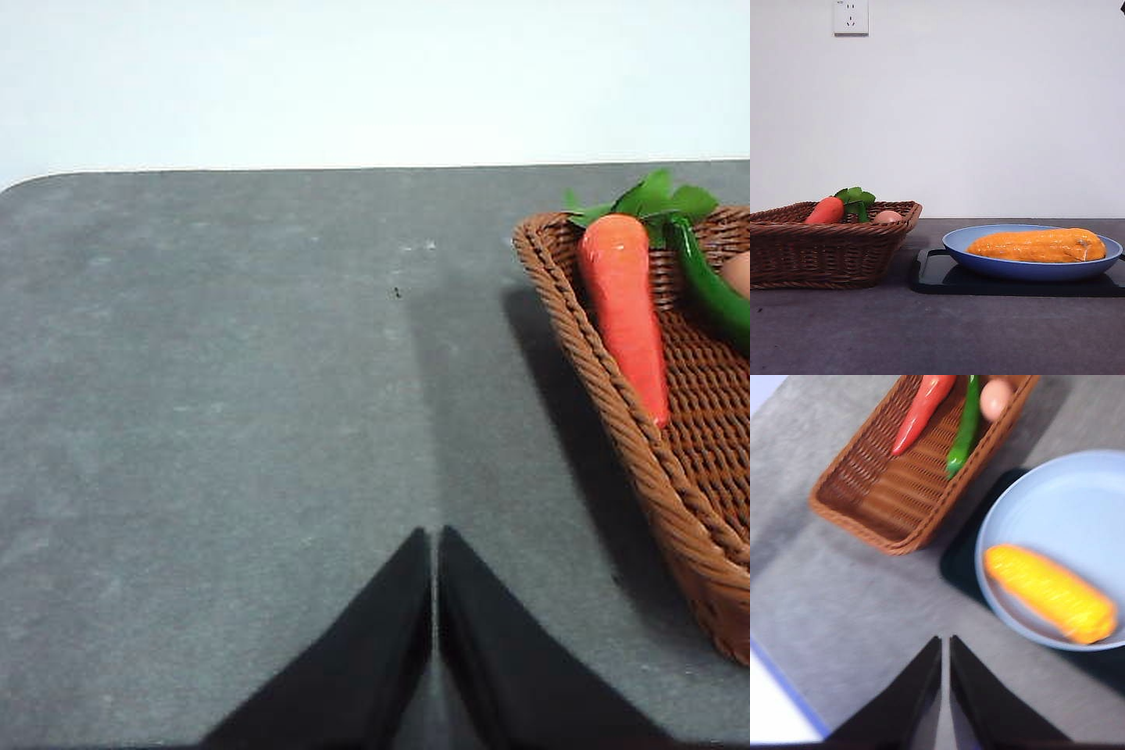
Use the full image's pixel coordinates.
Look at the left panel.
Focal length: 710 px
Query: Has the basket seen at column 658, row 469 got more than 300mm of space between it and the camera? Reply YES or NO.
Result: NO
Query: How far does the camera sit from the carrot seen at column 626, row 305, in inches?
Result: Approximately 13.6in
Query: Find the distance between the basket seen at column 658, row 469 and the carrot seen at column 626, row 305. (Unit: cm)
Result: Approximately 14.4cm
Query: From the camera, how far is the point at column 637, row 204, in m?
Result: Approximately 0.398m
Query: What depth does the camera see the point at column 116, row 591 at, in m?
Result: Approximately 0.272m
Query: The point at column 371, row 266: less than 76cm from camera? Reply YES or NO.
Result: YES
